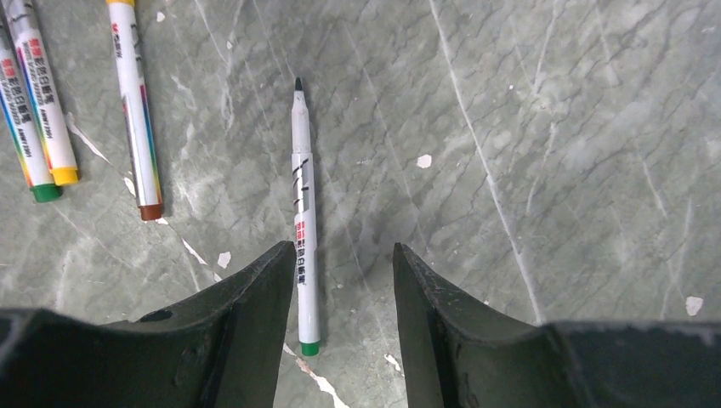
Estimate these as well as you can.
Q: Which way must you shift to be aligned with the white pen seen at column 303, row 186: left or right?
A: Left.
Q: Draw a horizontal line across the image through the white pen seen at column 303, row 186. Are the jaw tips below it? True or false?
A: True.
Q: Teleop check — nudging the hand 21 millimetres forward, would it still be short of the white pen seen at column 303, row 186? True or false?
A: True.
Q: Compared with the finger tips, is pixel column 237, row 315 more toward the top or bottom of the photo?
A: Bottom.
